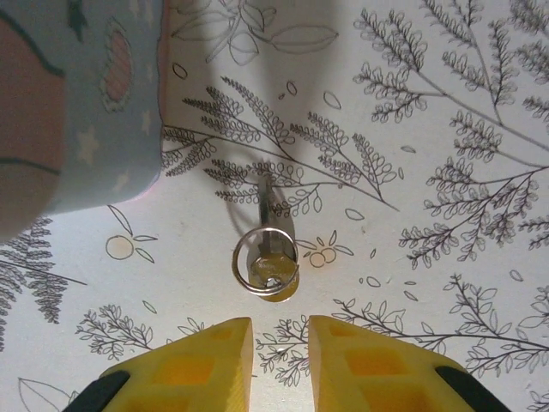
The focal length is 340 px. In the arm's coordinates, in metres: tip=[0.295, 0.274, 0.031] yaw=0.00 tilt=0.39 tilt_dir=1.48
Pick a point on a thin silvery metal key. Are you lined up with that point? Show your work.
Thin silvery metal key: at (267, 257)
Spot straight below the gripper: (278, 311)
Error right in the image ~ -0.003 m
Error up in the image ~ 0.018 m
Image right, in the arm's axes = (cos(yaw), sin(yaw)) = (cos(0.00), sin(0.00)) = (1.000, 0.000)
Image up, in the arm's axes = (-sin(yaw), cos(yaw)) = (0.000, 1.000)
Move = error right * image right + error up * image up = -0.003 * (1.000, 0.000) + 0.018 * (0.000, 1.000) = (-0.003, 0.018) m
New position = tip + move = (0.295, 0.274) + (-0.003, 0.018) = (0.292, 0.292) m
Length of the move = sqrt((-0.003)**2 + 0.018**2) = 0.018 m
Lined up (within 0.02 m)? 0.018 < 0.02, so yes
